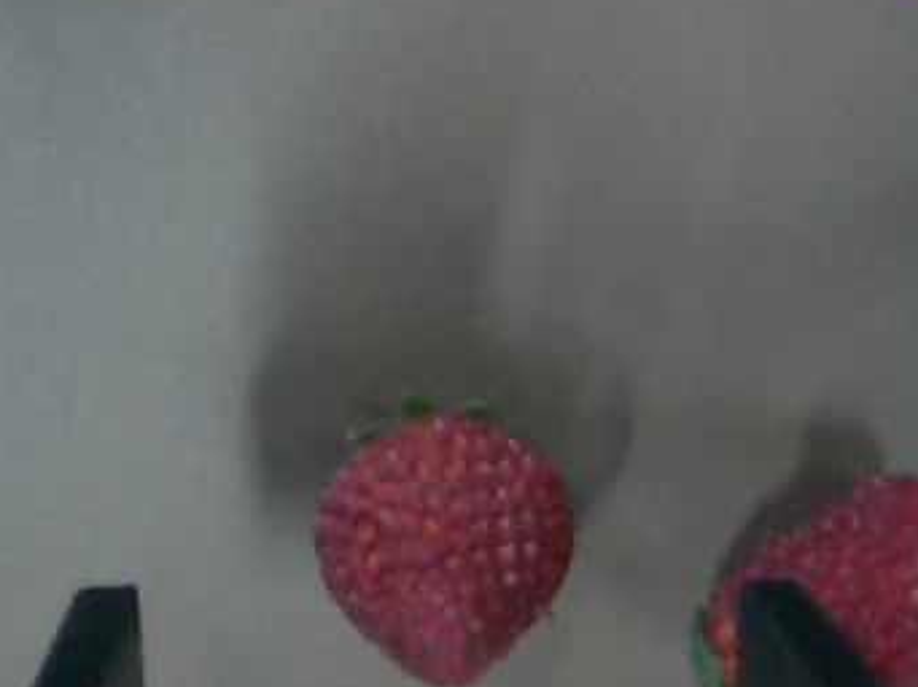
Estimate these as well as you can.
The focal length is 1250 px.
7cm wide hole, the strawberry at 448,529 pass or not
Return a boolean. True
